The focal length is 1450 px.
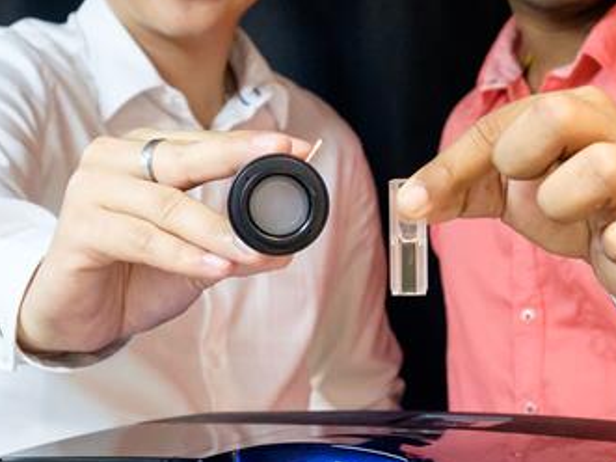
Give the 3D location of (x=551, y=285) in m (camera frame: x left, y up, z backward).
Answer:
(-0.25, -0.06, -1.46)

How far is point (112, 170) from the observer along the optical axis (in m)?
0.93

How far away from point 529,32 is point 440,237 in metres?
0.26

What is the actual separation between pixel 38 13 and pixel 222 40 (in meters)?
0.49

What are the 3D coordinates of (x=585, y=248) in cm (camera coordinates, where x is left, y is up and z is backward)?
(-18, -1, -93)

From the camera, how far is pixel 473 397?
1.56 metres

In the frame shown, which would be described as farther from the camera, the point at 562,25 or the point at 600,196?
the point at 562,25

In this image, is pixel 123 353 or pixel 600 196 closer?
pixel 600 196

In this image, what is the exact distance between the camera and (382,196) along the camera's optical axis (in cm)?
197

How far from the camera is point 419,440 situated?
34.1 inches

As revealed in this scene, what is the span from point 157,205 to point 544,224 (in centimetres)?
25

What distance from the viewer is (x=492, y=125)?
849 millimetres

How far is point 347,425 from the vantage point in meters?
0.94

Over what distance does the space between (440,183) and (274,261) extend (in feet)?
0.36

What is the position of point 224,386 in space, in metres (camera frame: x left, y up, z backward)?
(0.09, -0.17, -1.57)

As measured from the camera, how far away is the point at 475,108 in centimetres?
167

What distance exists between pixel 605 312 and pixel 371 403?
0.36 metres

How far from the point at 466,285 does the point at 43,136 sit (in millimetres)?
472

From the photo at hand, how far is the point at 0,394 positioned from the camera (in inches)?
59.2

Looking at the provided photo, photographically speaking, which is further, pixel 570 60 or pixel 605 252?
pixel 570 60

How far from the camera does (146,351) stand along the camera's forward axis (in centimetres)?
153
